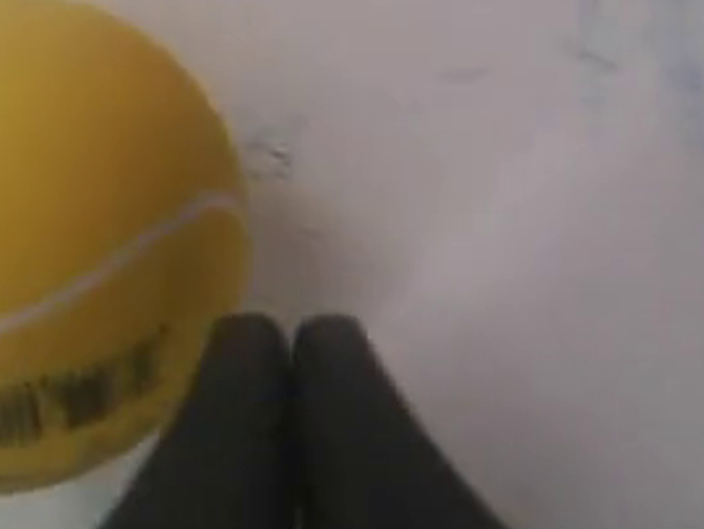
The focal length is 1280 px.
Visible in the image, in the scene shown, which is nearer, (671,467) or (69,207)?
(69,207)

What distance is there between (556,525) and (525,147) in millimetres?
58

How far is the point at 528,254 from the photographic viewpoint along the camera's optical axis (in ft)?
0.639

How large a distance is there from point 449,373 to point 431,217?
0.94 inches

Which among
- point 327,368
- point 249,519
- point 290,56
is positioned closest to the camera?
point 249,519

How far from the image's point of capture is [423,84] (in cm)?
18.8

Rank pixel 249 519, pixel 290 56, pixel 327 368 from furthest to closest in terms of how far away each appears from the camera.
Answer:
1. pixel 290 56
2. pixel 327 368
3. pixel 249 519

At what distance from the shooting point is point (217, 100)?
185 millimetres

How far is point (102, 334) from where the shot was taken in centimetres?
12.7

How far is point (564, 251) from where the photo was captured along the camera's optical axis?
0.195 metres

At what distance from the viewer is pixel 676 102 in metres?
0.193

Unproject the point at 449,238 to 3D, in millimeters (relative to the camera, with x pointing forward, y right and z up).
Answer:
(193, 15, 4)

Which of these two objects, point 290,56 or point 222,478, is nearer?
point 222,478

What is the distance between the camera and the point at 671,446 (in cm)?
20.3

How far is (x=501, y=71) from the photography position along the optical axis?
189mm

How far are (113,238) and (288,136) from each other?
6.5 cm

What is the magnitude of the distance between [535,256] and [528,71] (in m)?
0.028

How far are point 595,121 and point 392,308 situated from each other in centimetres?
4.1

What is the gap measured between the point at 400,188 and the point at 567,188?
0.082 feet

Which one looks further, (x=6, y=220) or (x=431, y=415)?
(x=431, y=415)

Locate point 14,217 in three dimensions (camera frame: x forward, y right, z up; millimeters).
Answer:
(121, -32, 4)

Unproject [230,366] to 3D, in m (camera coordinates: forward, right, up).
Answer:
(0.119, -0.011, -0.009)

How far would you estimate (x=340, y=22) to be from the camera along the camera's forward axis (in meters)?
0.185
